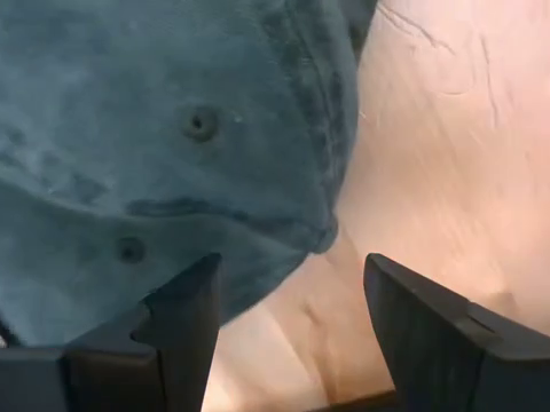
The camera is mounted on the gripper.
The depth of pixel [359, 338] is 0.171 m.
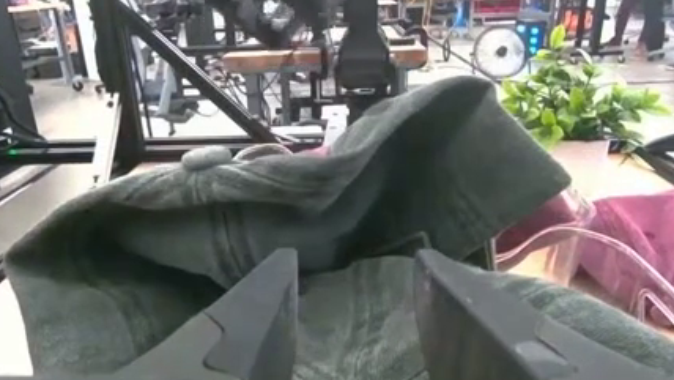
The depth of pixel [309, 133] is 0.841 m.
